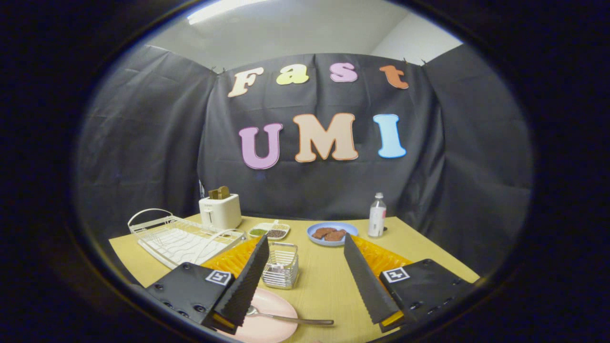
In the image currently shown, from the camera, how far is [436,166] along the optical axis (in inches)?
27.59

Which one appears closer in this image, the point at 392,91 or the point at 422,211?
the point at 422,211

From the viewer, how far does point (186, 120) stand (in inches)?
32.53

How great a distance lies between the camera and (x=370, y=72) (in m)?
0.815

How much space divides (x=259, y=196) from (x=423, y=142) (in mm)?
1103

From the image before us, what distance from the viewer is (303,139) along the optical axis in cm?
90.9

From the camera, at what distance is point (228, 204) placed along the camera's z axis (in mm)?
601

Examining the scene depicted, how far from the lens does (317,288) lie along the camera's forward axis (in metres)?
0.276

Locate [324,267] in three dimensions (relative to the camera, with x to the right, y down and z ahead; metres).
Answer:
(0.044, 0.288, 0.365)

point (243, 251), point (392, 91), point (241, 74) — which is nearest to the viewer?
point (243, 251)

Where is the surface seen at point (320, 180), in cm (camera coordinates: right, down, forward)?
(6.9, 2.0, 89.5)

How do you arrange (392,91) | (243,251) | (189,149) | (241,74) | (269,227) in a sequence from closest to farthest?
(243,251)
(269,227)
(392,91)
(189,149)
(241,74)

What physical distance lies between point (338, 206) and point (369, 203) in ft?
0.591

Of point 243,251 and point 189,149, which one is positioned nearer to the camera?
point 243,251

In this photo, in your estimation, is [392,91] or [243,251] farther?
[392,91]

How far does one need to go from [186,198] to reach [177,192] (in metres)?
0.100

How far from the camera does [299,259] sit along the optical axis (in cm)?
41.9

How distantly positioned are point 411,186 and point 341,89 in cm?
82.6

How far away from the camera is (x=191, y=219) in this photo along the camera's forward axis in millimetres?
681

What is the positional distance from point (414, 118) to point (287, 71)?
997 mm

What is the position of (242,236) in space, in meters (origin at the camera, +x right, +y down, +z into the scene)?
(-0.202, 0.206, 0.415)

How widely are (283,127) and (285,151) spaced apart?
0.180 metres

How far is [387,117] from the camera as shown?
0.807 metres
